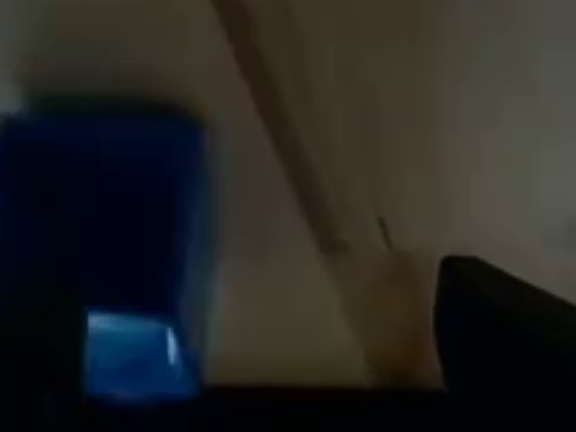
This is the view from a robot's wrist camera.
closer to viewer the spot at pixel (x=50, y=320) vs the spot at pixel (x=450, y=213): spot at pixel (x=50, y=320)
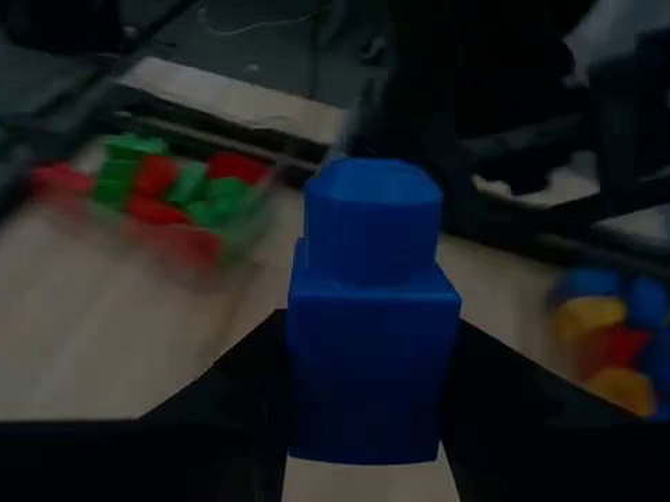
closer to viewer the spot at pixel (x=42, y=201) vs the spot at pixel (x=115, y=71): spot at pixel (x=42, y=201)
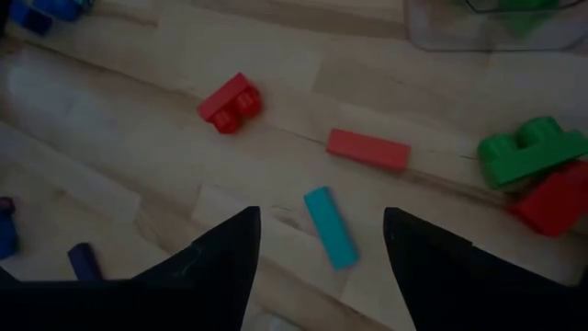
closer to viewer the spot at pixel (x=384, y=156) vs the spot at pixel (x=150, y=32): spot at pixel (x=384, y=156)
